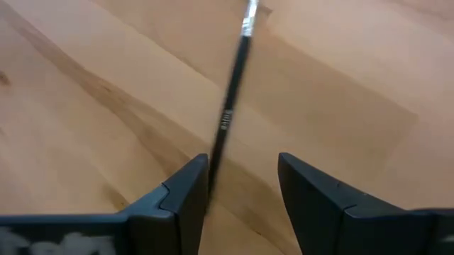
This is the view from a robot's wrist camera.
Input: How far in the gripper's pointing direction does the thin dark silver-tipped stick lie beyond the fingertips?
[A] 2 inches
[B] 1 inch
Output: [A] 2 inches
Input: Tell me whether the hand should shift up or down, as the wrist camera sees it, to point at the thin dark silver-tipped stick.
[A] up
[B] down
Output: [A] up
